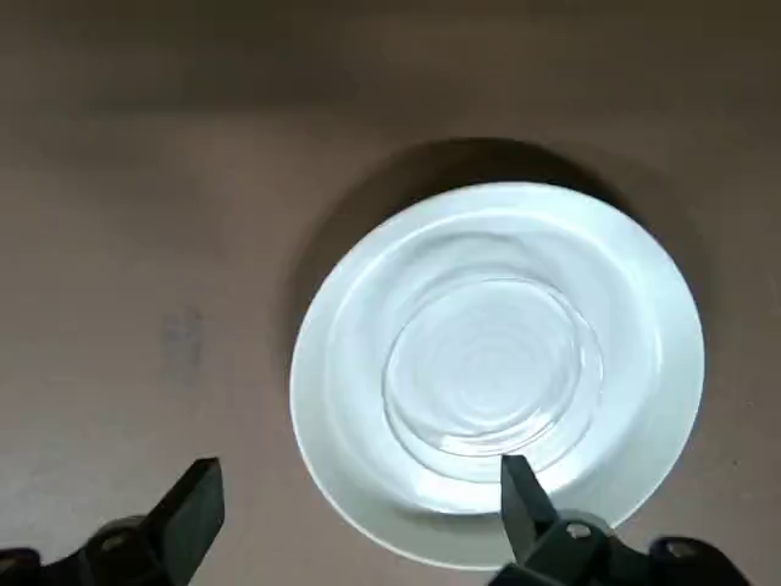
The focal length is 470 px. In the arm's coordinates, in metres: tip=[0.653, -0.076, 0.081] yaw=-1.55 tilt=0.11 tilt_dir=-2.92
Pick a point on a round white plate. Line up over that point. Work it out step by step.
Round white plate: at (486, 263)
Where the gripper would land: (371, 378)
Offset right in the image ≈ 0.052 m
Offset up in the image ≈ 0.055 m
Image right, in the arm's axes = (cos(yaw), sin(yaw)) = (cos(-1.55), sin(-1.55)) = (0.021, -1.000)
Image up, in the arm's axes = (-sin(yaw), cos(yaw)) = (1.000, 0.021)
Move = offset right × image right + offset up × image up = 0.052 × (0.021, -1.000) + 0.055 × (1.000, 0.021) = (0.056, -0.051) m
Goal = tip + move = (0.653, -0.076) + (0.056, -0.051) = (0.709, -0.127) m
Length of the move = √(0.056² + (-0.051)²) = 0.076 m
Already lined up (within 0.02 m)? 0.076 ≥ 0.02, so no
